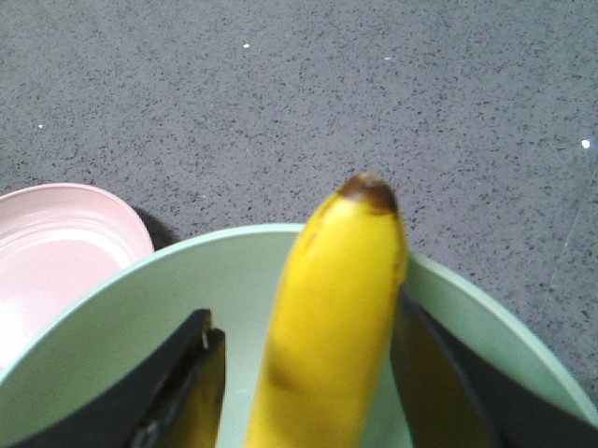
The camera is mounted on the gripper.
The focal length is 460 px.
Of the left or right border of the picture, which does the pink plate at (69, 235) sit nearer to? left
Swinging the camera to the right, is the pink plate at (69, 235) lost from view later or earlier than the middle of the current shot? earlier
